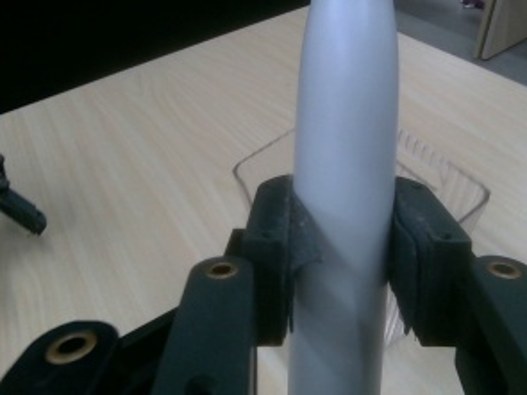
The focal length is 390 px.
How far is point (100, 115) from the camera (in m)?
0.463
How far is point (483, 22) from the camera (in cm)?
148.9
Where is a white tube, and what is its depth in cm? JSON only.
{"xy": [347, 115], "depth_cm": 8.2}
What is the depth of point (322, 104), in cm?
8.4
